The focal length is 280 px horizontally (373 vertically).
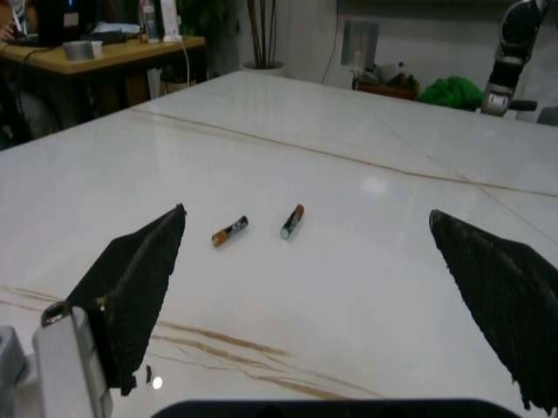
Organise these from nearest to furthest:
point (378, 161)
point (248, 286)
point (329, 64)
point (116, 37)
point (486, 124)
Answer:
point (248, 286)
point (378, 161)
point (486, 124)
point (116, 37)
point (329, 64)

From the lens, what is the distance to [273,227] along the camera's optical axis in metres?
0.29

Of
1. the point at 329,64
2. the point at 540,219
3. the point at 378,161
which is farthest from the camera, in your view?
the point at 329,64

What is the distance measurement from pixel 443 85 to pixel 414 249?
173.0cm

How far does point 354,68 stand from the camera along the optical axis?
5.449 feet

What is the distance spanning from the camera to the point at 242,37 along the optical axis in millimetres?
2687

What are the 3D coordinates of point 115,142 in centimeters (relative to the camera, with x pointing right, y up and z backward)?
(-26.4, 8.6, -46.5)

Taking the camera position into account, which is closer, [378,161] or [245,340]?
[245,340]

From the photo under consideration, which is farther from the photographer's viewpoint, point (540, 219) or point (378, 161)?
point (378, 161)

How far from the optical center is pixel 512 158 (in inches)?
16.17

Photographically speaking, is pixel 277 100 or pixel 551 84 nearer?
pixel 277 100

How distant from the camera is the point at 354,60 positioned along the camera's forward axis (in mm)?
1645

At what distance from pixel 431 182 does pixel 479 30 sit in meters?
1.95

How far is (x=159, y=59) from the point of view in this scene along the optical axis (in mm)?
1430

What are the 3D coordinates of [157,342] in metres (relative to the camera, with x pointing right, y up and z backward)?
(-0.083, -0.069, -0.198)

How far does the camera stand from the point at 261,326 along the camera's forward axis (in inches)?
8.18

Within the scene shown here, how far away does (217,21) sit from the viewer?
2.45 metres

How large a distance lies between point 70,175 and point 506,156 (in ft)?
2.06

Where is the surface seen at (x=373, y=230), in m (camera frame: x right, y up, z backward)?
(0.100, -0.014, -0.290)

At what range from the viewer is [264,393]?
17.3 centimetres

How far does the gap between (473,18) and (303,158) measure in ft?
6.51

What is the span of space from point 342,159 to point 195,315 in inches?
10.87

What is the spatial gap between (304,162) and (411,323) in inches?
9.26
